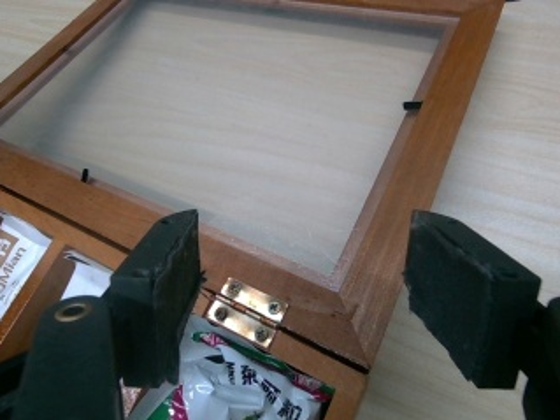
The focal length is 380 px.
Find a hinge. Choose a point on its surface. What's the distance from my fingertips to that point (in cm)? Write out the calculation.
Where the fingertips would meet: pixel (299, 232), depth ≈ 11.2 cm
Hinge: pixel (246, 310), depth ≈ 12.6 cm
Forward = object depth - fingertip depth = 12.6 - 11.2 = 1.4 cm
Right of the fingertips ≈ -1.6 cm
Down from the fingertips ≈ 2.6 cm
Distance = √(forward² + right² + down²) = √(1.4² + (-1.6)² + 2.6²) = 3.4 cm
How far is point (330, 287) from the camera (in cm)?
12.8
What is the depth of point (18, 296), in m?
0.152
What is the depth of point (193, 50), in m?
0.257
